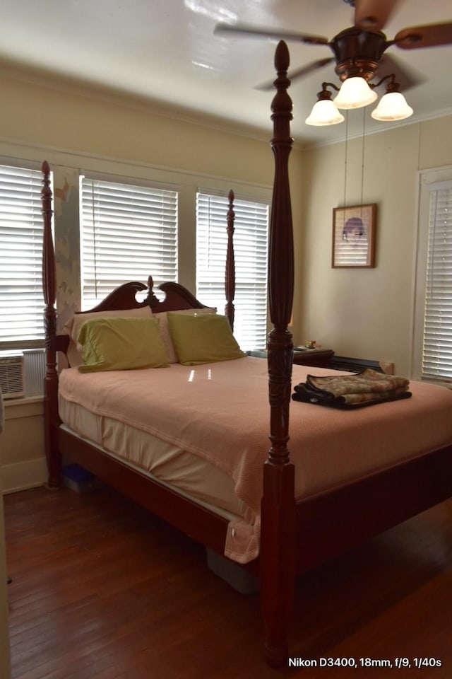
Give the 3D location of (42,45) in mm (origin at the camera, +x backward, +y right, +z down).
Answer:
(-2814, -1025, -1641)

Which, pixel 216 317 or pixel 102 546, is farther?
pixel 216 317

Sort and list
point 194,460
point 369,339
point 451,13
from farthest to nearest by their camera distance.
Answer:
point 369,339 → point 451,13 → point 194,460

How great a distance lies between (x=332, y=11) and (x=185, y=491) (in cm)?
235

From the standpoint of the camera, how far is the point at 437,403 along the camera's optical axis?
2.40 m

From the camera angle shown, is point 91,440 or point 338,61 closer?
point 338,61

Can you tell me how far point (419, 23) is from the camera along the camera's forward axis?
2559 mm

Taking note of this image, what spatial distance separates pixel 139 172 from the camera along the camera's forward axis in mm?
3754

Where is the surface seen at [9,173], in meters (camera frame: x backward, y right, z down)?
(-3.18, -1.37, -1.05)

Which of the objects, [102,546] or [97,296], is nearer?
[102,546]

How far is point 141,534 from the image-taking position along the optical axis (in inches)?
105

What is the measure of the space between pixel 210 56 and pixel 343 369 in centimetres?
274

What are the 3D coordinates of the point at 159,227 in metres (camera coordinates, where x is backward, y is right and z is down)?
(-3.91, -0.52, -0.87)

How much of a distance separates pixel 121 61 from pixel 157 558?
2.79m

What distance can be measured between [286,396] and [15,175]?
2481mm

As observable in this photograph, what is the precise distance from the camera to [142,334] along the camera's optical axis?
331cm

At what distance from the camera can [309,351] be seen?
172 inches

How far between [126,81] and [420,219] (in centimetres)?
239

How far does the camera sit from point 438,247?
3.84m

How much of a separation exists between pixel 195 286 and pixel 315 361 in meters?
1.24

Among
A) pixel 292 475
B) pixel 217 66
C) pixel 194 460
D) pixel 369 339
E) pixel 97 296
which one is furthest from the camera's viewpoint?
pixel 369 339

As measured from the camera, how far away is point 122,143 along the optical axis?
3.68m

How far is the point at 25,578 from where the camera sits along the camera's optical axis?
2273 millimetres
